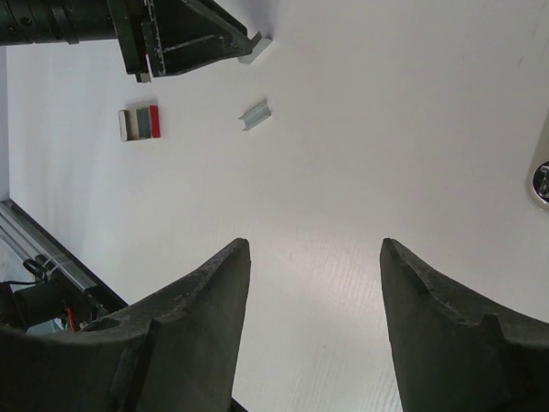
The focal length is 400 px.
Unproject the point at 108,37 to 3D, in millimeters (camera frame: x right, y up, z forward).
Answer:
(-116, 120, 292)

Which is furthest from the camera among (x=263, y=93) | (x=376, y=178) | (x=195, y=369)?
(x=263, y=93)

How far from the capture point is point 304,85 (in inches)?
13.28

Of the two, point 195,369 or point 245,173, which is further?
point 245,173

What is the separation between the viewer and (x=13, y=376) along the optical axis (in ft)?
0.133

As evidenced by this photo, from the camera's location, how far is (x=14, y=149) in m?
0.775

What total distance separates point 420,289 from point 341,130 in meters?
0.243

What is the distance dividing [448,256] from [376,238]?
58mm

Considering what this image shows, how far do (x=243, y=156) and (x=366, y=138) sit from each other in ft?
0.449

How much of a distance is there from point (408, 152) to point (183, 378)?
9.83 inches

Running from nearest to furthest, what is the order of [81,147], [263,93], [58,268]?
[263,93]
[81,147]
[58,268]

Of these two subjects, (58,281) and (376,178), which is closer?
(376,178)

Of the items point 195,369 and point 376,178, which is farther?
point 376,178

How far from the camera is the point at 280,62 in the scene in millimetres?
350

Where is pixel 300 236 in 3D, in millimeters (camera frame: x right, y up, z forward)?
(25, -28, 365)

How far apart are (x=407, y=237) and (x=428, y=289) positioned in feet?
0.704

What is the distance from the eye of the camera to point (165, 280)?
0.518 metres

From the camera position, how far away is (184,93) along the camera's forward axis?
44.0cm

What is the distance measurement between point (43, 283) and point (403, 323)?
0.714 metres

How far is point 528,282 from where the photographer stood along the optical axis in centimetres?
24.4

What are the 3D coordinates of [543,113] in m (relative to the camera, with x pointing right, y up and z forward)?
(0.165, 0.057, 0.225)

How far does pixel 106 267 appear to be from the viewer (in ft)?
2.020

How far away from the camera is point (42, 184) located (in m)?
0.715
